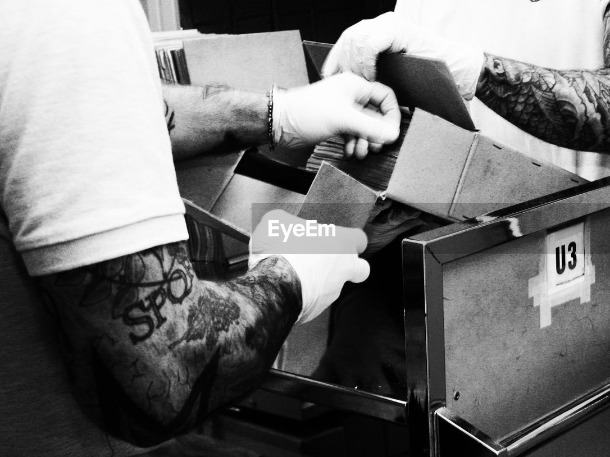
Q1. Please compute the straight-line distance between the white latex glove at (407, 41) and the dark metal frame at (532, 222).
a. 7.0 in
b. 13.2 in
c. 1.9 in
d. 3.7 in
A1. b. 13.2 in

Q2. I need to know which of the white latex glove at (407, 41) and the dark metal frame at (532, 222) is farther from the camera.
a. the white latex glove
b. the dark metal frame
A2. a. the white latex glove

